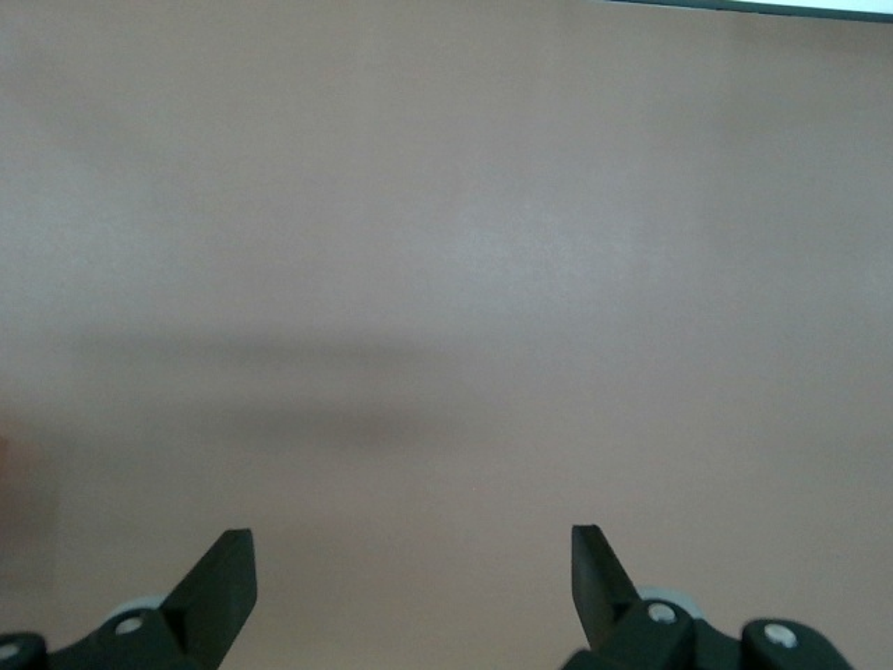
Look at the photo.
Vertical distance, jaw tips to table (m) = 0.444
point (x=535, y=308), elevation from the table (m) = 0.000
